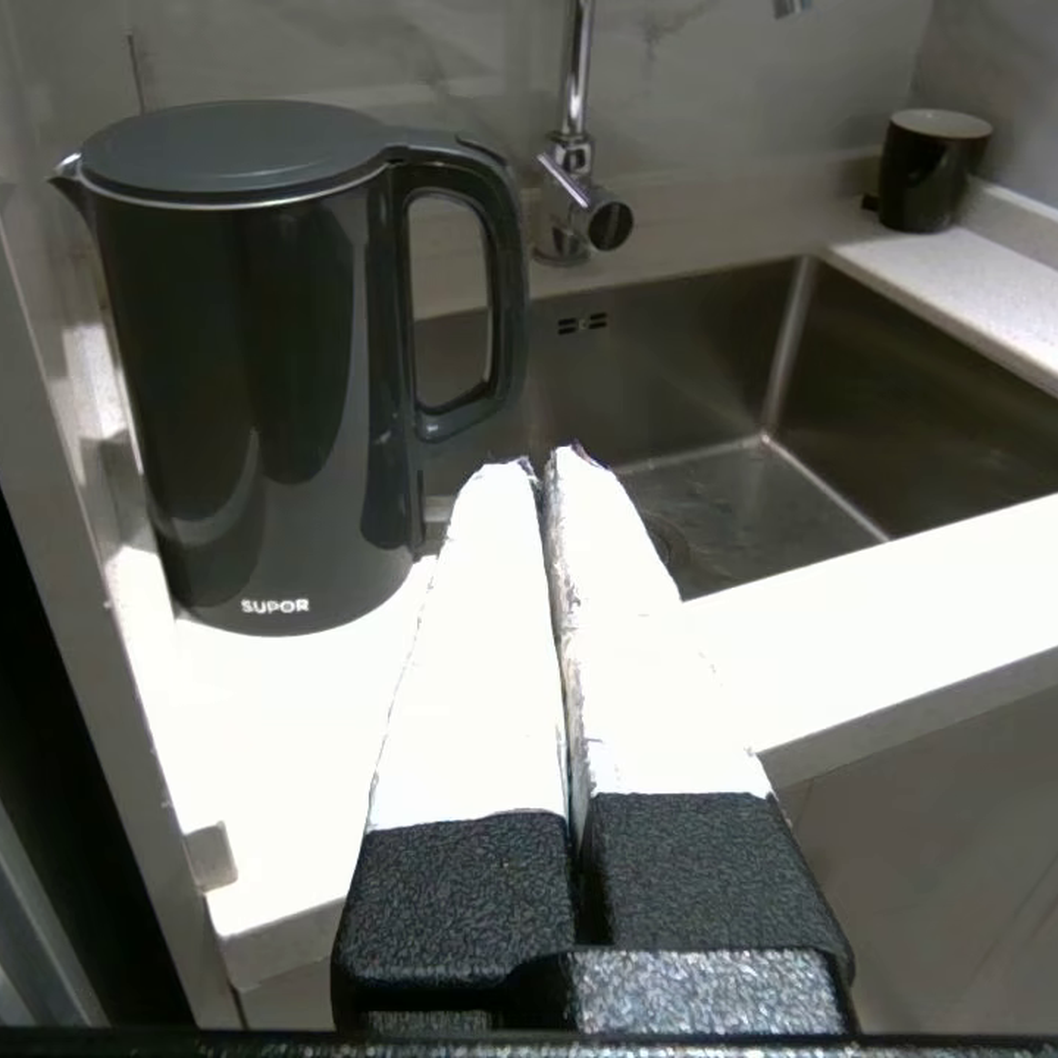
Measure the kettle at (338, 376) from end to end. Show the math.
Physical size: about 22.8 cm
Opposite edges: (259, 101), (398, 584)
Apparent size = sqrt((398 - 259)^2 + (584 - 101)^2) = 503 px
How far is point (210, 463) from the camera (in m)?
0.393
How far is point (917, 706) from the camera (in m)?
0.458
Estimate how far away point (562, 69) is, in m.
0.778
